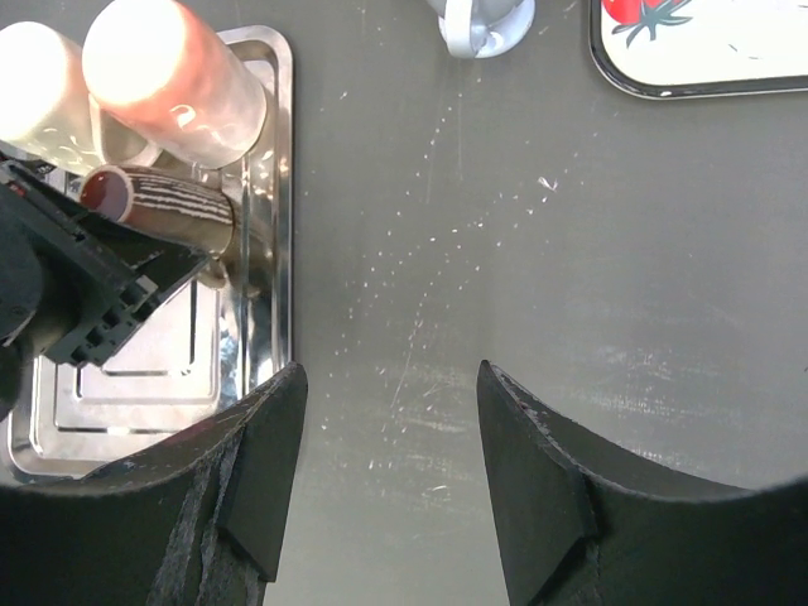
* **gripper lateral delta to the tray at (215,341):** left 0.137 metres
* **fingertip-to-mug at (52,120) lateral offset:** left 0.229 metres
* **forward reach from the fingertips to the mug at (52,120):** 0.224 metres
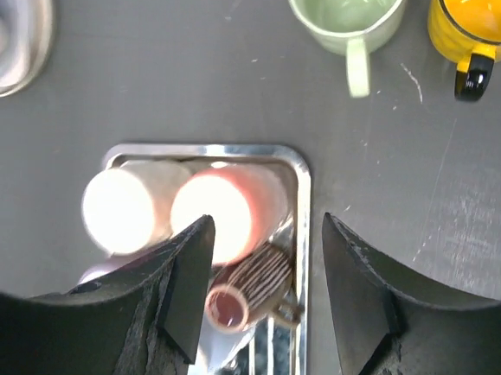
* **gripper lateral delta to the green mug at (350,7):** right 0.075 metres
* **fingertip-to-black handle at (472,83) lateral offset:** right 0.140 metres
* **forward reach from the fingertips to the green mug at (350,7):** 0.250 metres
